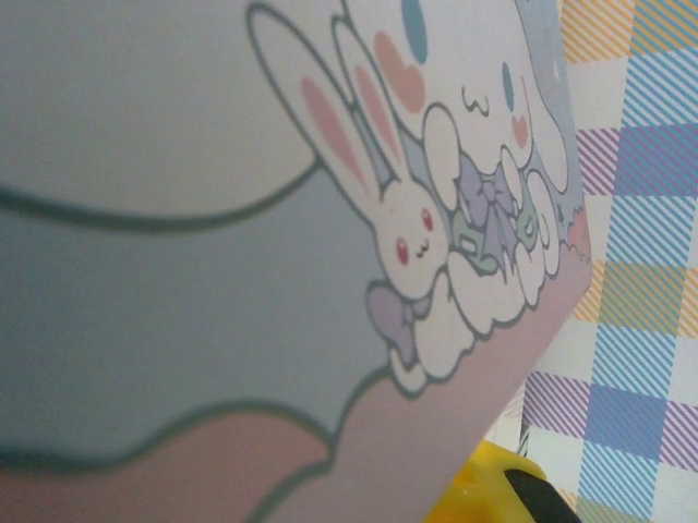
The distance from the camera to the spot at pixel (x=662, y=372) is 56 cm.
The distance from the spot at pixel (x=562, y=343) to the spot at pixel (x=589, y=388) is 7 cm.
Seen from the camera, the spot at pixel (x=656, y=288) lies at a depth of 55 cm.
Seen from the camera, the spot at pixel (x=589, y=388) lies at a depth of 61 cm.
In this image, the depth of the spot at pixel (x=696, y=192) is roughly 52 cm.
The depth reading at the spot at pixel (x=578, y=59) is 57 cm.
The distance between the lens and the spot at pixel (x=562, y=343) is 62 cm.
